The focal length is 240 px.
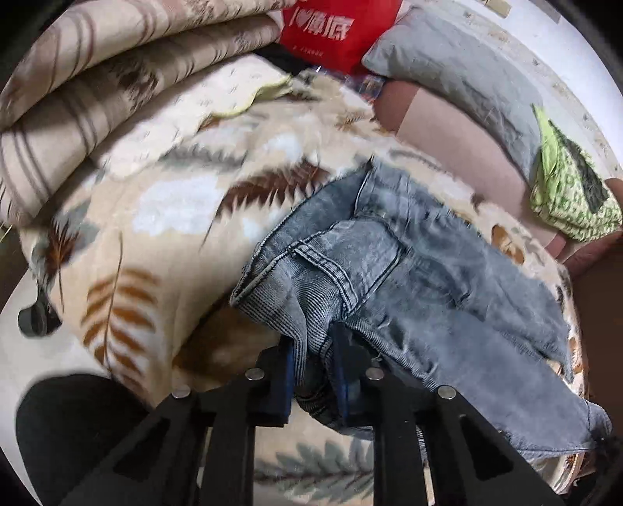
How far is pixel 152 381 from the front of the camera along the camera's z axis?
126 mm

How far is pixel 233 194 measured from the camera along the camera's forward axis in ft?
0.654

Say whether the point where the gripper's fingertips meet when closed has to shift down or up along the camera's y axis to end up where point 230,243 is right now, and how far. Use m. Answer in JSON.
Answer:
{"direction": "up", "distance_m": 0.054}

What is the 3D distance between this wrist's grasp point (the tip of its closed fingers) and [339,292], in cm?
3.5

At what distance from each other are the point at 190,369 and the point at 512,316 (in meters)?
0.377

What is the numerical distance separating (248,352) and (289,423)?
5.9 cm

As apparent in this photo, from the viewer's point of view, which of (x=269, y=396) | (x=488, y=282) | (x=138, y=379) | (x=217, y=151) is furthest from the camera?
(x=217, y=151)

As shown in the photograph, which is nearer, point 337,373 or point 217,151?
point 337,373

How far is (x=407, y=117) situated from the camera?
51.2cm

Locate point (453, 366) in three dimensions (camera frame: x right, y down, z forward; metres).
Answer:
(0.133, 0.093, 0.180)

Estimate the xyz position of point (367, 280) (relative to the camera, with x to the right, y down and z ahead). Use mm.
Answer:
(45, 10, 182)

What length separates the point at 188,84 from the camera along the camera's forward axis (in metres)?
0.280

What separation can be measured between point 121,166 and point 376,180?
13.08 inches

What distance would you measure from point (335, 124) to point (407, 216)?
0.277m

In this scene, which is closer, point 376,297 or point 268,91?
point 376,297

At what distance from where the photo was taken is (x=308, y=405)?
0.115 m

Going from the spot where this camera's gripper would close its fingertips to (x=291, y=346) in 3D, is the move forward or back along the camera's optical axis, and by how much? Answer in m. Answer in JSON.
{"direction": "back", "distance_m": 0.032}

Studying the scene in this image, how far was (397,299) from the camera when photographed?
0.642 feet

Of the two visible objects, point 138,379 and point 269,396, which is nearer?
point 269,396

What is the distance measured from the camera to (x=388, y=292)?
0.639 feet

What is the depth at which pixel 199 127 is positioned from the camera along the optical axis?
0.951 feet

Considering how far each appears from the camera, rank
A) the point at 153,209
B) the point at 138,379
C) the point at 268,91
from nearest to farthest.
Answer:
the point at 138,379 → the point at 153,209 → the point at 268,91

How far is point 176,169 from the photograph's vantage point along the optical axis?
0.230 meters

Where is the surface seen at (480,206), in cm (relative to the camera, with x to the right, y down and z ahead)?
(39.7, -14.2, 44.2)

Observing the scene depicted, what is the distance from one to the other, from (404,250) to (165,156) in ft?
1.002

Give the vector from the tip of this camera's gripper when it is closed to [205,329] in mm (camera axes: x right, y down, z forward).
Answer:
(-74, 9, 23)

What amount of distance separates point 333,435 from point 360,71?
0.752 metres
